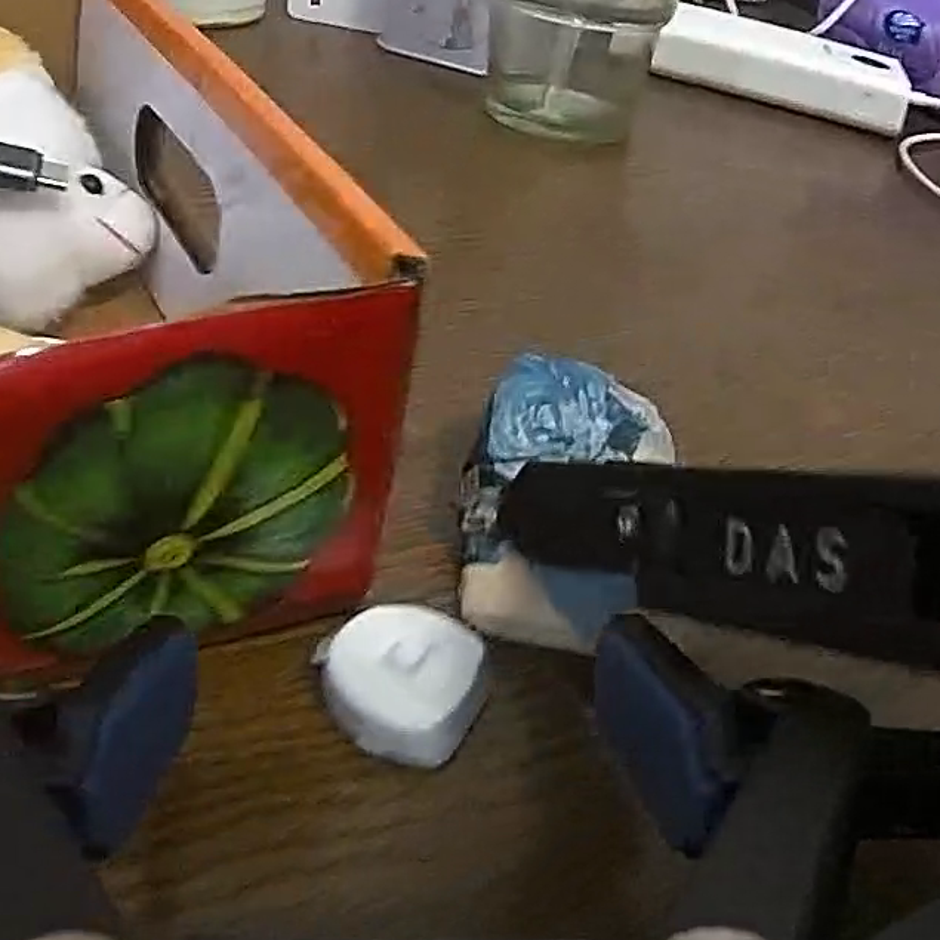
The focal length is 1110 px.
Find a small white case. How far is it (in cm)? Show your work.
Location: (406, 680)
Opposite edges: (317, 654), (480, 708)
Apparent span = sqrt((480 - 317)^2 + (708 - 654)^2) = 172 px
Actual span: about 2.9 cm
Depth = focal length * actual span / apparent span = 1110 * 2.9 / 172 = 18.7 cm
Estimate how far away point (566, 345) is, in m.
0.30
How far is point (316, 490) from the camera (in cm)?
17.4
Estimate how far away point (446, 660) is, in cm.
18.2
